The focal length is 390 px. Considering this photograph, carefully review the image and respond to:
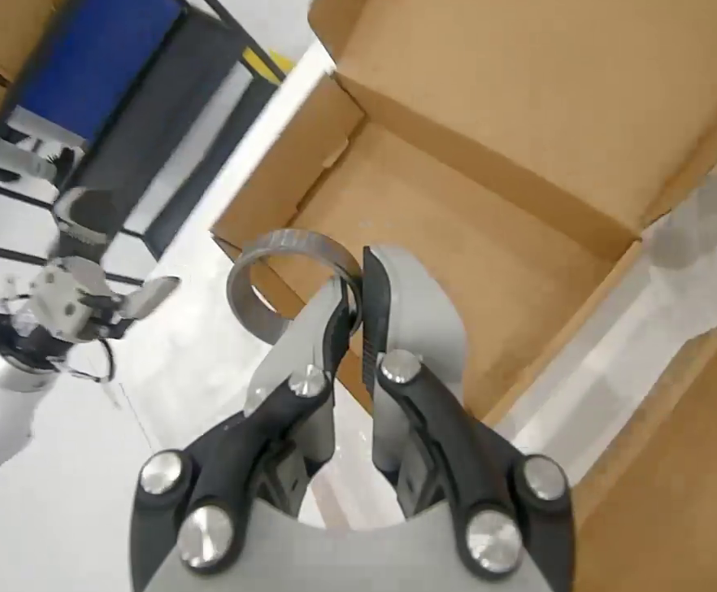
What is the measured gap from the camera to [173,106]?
40.46 inches

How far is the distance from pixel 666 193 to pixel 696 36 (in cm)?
9.4

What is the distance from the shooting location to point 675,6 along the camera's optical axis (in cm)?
21.8

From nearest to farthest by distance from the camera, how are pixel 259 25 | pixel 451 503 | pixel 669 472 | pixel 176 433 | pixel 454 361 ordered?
pixel 451 503 < pixel 454 361 < pixel 669 472 < pixel 176 433 < pixel 259 25

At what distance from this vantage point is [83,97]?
1.21m

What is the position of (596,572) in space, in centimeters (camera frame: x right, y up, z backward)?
(17.1, -19.8, -28.2)

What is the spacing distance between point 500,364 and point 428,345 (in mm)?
251

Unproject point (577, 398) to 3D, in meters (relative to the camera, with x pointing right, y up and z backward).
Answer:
(0.170, -0.079, -0.306)

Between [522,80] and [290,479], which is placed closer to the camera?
[290,479]

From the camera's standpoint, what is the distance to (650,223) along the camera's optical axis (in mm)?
234

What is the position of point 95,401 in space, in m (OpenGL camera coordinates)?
(-1.101, -0.449, -1.576)

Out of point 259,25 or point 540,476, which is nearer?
point 540,476

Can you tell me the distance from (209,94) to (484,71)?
93.8cm

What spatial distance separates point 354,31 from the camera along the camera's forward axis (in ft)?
1.17

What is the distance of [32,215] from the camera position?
2066 millimetres

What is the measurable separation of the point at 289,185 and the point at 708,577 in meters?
0.46

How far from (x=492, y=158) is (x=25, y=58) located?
0.93 metres

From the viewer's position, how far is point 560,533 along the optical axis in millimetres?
65

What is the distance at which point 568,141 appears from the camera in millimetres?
261

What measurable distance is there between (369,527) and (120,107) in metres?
1.36

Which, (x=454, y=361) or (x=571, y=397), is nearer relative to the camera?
(x=454, y=361)

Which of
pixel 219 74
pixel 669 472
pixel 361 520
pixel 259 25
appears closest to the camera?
pixel 669 472

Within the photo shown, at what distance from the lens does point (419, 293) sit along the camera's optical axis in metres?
0.11
